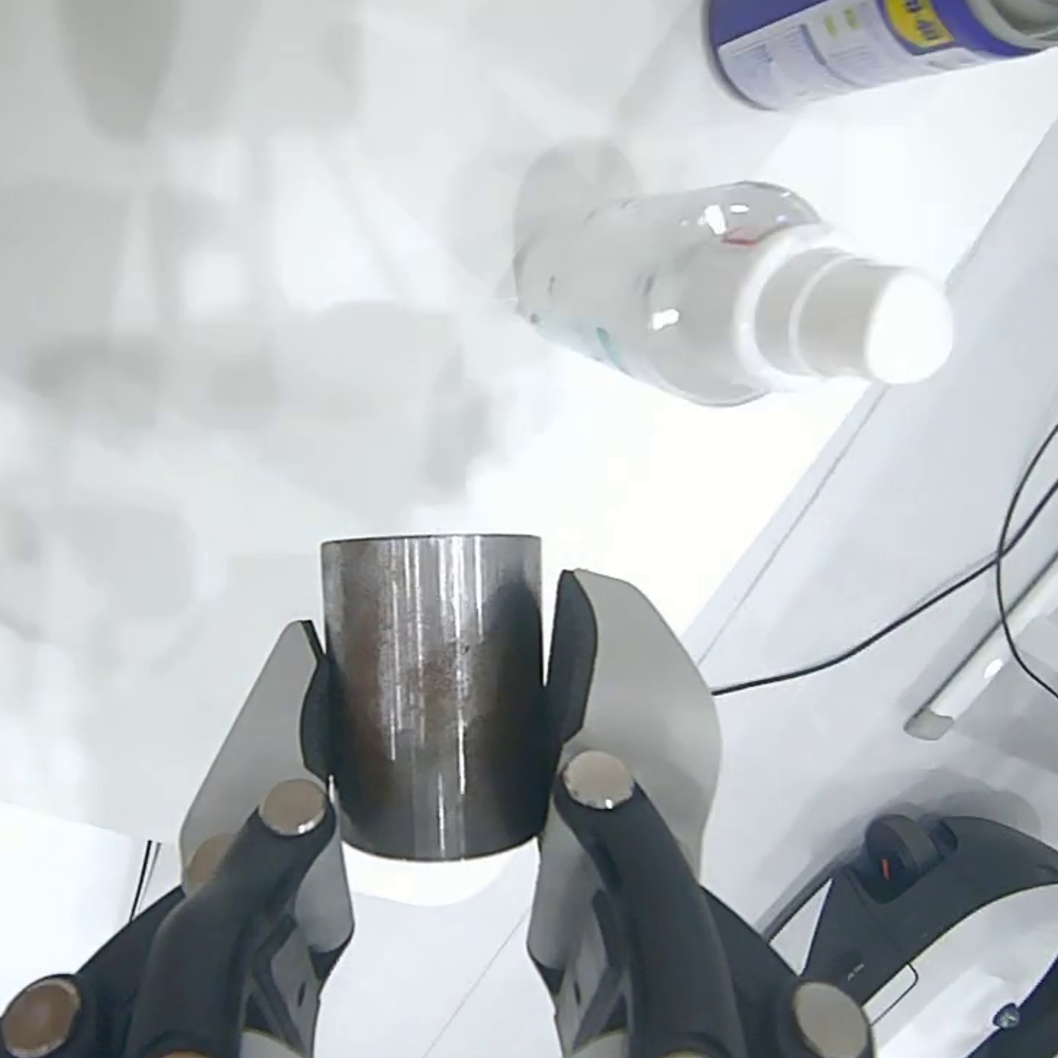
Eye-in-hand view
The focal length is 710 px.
Looking through the camera, the white bottle at pixel 716,296 is about 11.7 cm away.
The distance from the camera to the white cap at pixel 832,312 is 10.2 cm.
Along its longest axis, the white cap at pixel 832,312 measures 2.8 cm.
The object referred to as the short dark metal cylinder is roughly 4.6 cm long.
Side to side, the width of the short dark metal cylinder is about 3.1 cm.
